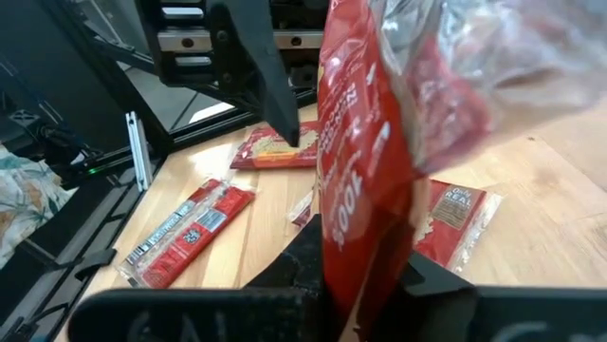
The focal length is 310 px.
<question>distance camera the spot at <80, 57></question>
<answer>I'd estimate 0.51 meters.</answer>
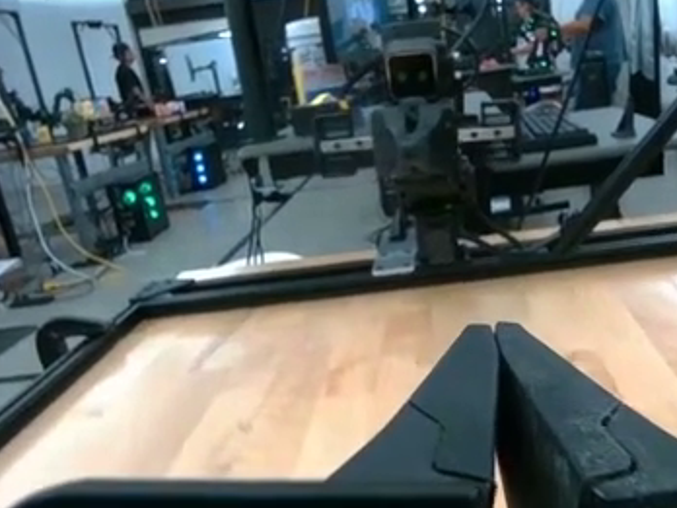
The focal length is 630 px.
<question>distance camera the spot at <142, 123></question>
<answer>I'd estimate 5.12 meters.</answer>
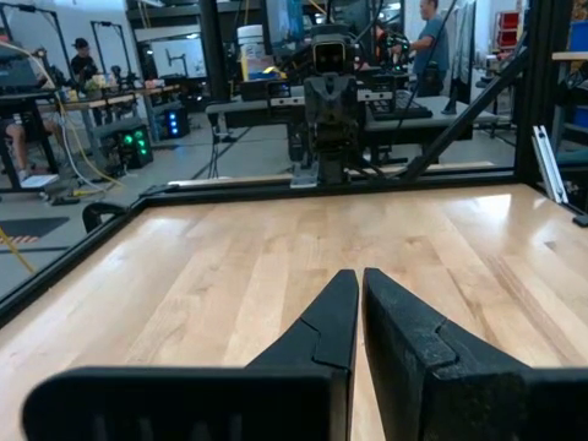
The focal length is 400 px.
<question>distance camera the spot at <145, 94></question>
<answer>I'd estimate 4.88 meters.</answer>
